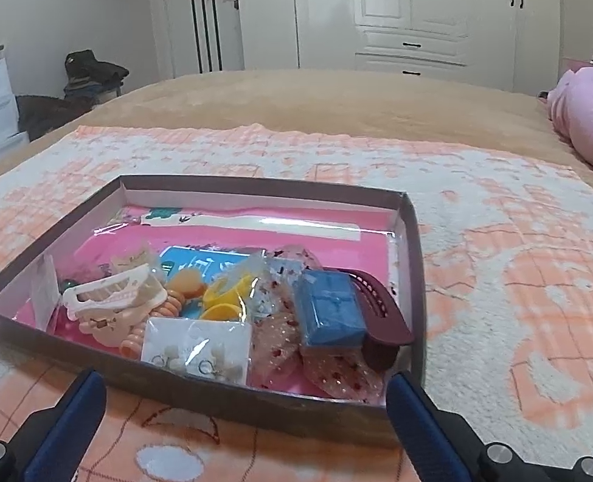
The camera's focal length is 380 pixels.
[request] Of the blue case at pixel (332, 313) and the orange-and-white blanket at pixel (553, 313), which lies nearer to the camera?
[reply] the blue case
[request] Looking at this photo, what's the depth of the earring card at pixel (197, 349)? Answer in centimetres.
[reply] approx. 18.1 centimetres
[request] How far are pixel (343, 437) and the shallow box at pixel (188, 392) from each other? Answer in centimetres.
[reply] approx. 8.0 centimetres
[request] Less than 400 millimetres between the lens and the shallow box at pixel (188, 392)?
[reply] yes
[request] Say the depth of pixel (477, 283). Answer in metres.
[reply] approx. 0.269 metres
